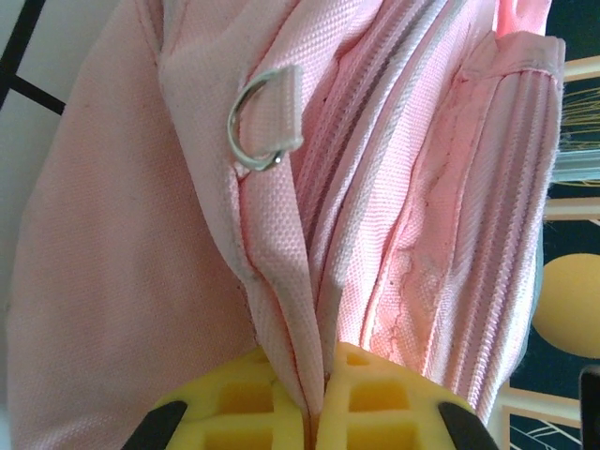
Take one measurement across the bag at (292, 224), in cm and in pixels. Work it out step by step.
Actual span ≈ 14.5 cm
Edge pixels: (22, 224), (540, 224)
Apparent span = 540 − 22 = 518 px
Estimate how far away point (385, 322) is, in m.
0.123
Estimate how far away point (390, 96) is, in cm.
8.2
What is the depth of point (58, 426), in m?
0.088
